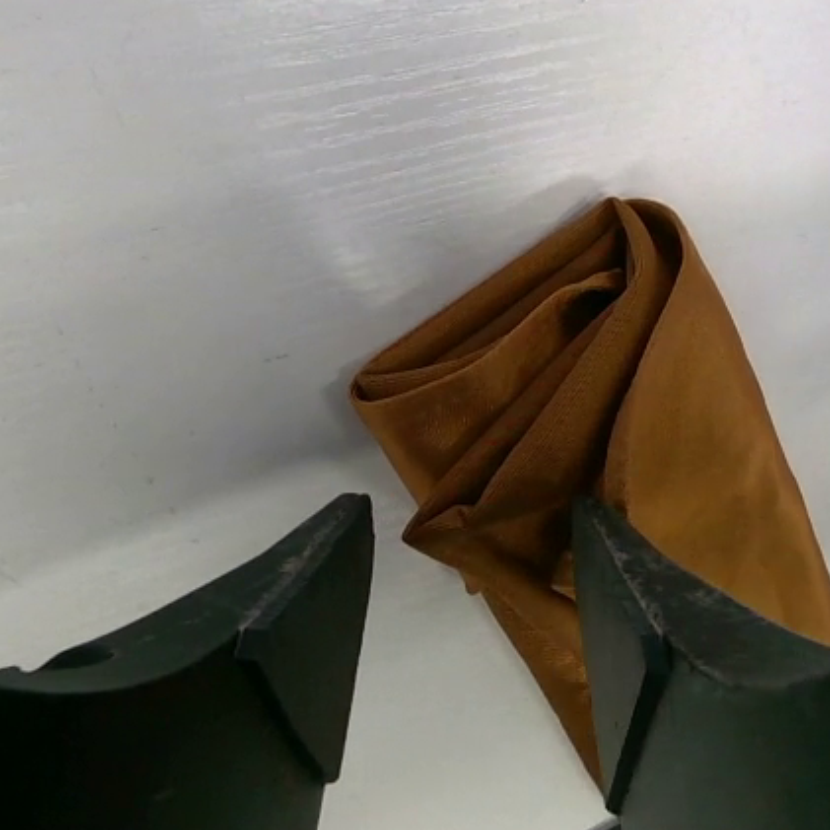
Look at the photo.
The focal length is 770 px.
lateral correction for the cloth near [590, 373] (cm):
2.4 to the right
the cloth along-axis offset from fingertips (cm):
2.4
